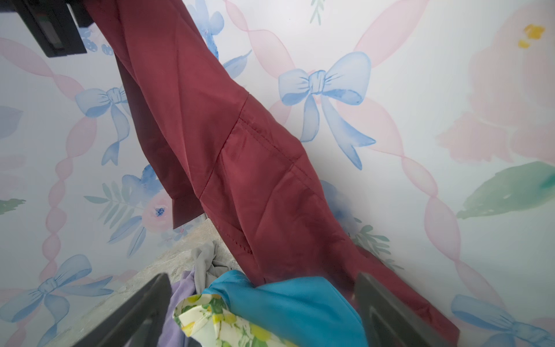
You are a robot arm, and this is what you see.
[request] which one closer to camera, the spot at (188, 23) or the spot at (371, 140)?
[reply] The spot at (188, 23) is the nearer one.
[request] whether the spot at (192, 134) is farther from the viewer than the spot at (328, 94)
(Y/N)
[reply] N
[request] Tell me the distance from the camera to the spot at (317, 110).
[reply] Its depth is about 0.311 m.
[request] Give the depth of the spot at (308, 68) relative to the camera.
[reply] About 0.293 m from the camera.
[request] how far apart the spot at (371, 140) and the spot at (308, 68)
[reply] They're about 0.138 m apart.
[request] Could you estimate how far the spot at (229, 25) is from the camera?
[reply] Close to 0.349 m.
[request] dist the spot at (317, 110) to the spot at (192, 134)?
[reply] approx 0.213 m
